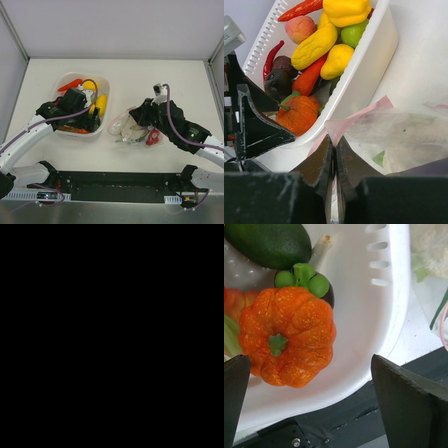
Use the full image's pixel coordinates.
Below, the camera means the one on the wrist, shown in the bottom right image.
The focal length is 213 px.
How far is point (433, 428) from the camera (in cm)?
7.2
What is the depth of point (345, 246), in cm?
17.6
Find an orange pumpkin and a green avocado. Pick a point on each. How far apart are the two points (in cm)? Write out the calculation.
Orange pumpkin: pixel (288, 336), depth ≈ 14.5 cm
Green avocado: pixel (268, 239), depth ≈ 19.4 cm
Gap in the image plane ≈ 9.2 cm
Depth gap = 19.4 − 14.5 = 4.9 cm
Total distance = √(gap in the image plane² + depth gap²) = √(9.2² + 4.9²) = 10.4 cm
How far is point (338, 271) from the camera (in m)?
0.201
